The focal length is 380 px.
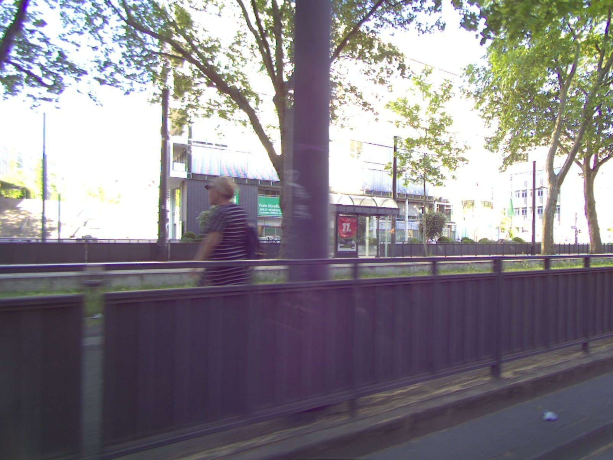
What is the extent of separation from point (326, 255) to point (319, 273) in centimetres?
25

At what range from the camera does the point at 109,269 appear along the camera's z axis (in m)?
11.0

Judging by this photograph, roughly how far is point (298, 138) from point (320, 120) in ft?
0.62

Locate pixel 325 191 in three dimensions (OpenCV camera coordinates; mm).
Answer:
(131, -251, 2559)

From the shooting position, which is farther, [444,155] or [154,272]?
[444,155]

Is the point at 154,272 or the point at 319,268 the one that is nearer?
the point at 319,268

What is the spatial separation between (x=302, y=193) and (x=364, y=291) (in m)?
6.83

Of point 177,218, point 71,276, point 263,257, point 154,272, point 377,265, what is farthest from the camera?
point 177,218

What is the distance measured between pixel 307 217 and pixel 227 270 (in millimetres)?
1261

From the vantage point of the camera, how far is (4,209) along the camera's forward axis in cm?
5921

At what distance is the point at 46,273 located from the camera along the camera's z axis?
32.2 ft

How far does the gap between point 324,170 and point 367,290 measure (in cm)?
697

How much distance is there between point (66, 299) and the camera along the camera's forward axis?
8009 millimetres

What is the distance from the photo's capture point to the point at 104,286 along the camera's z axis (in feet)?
31.3

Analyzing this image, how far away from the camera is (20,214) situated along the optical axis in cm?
5688

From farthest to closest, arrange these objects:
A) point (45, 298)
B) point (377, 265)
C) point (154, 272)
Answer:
point (377, 265) → point (154, 272) → point (45, 298)

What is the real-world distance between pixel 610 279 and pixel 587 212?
2809cm

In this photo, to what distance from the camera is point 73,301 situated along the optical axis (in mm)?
7706

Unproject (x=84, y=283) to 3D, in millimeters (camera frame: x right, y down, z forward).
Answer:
(-5570, 1300, 9930)

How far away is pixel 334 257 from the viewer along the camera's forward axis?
2305 millimetres

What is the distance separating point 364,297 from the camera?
319 inches

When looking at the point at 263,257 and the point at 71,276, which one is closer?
the point at 263,257

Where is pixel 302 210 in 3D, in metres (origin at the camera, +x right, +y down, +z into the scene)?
(-0.02, -0.12, 2.47)
